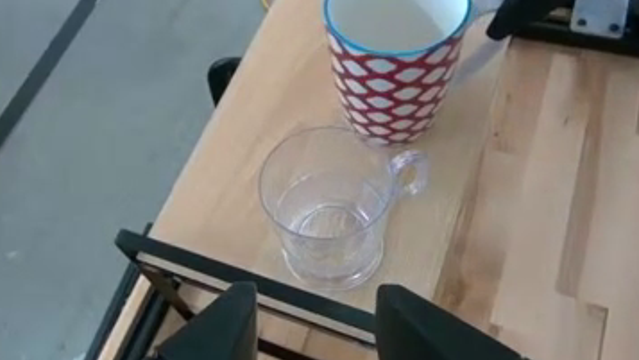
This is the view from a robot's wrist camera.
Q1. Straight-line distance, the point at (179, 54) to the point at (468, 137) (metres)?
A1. 1.62

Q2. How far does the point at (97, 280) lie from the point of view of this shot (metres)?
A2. 1.49

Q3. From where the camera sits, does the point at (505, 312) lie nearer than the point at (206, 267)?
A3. no

